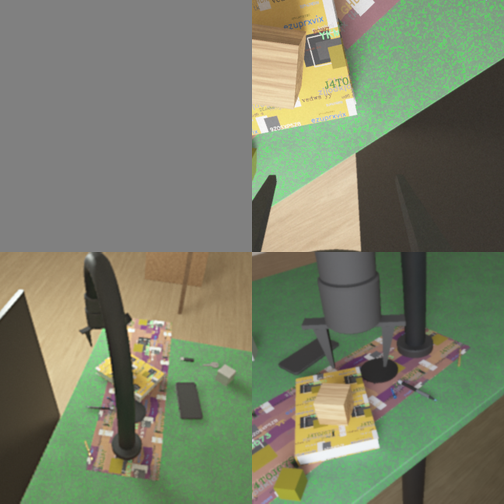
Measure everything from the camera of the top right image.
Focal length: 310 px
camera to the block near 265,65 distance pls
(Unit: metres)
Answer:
0.225 metres from the camera.
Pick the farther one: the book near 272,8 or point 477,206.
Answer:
Point 477,206 lies farther out.
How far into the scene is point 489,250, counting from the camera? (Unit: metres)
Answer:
Somewhere near 0.568 metres.
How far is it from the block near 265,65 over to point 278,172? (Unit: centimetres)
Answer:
It's about 17.7 centimetres.
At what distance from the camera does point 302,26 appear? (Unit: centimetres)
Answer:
I'd say 26.4 centimetres.
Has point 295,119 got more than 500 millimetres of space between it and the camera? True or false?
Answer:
false
